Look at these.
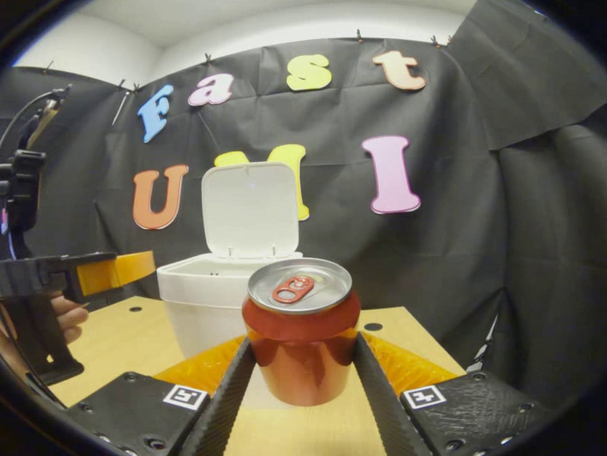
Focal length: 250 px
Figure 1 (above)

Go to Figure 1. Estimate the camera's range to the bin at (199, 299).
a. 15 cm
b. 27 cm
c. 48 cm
b
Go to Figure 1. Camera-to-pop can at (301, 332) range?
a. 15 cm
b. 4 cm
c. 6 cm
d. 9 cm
d
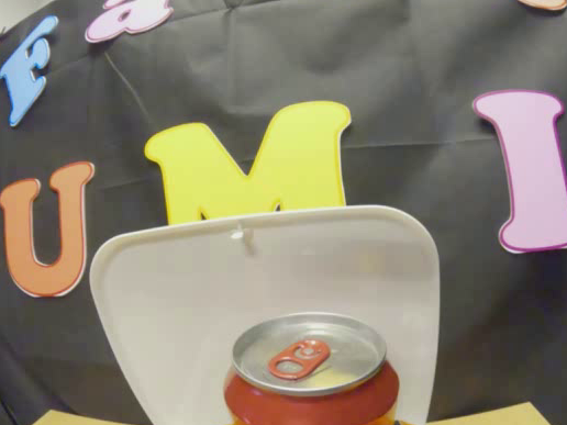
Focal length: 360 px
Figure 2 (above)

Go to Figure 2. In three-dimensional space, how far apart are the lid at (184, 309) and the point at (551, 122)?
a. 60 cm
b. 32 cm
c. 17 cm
a
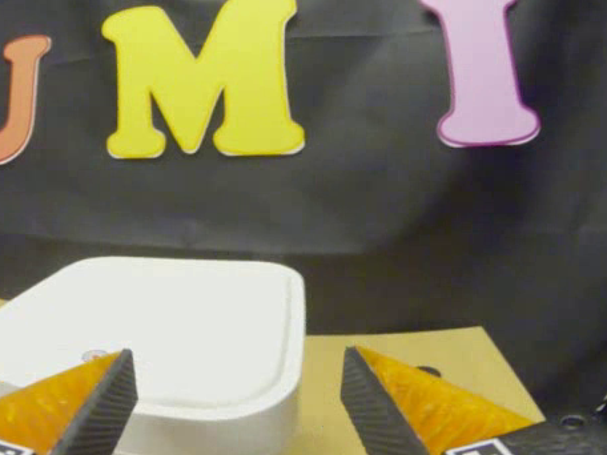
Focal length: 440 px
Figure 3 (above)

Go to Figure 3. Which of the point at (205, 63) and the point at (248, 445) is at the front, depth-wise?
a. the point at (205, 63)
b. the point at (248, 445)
b
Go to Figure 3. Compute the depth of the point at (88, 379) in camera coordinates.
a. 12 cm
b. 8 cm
a
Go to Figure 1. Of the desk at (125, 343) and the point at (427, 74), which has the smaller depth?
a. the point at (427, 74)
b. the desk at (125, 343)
b
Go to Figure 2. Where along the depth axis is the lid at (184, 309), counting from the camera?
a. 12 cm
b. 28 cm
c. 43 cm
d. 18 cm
d
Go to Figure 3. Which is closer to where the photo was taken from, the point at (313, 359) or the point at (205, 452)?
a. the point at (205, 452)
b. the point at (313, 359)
a
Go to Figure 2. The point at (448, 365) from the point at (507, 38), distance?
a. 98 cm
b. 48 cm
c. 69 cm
c
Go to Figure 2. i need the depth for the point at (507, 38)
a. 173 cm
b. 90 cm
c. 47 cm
c
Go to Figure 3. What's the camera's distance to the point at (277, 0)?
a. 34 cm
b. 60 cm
b
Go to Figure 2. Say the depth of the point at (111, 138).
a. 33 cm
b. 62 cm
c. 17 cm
b
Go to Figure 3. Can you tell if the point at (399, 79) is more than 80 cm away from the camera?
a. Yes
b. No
b
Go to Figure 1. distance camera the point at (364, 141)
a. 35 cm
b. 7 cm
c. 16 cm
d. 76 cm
d
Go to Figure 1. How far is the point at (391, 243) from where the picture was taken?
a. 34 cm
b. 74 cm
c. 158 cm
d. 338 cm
b
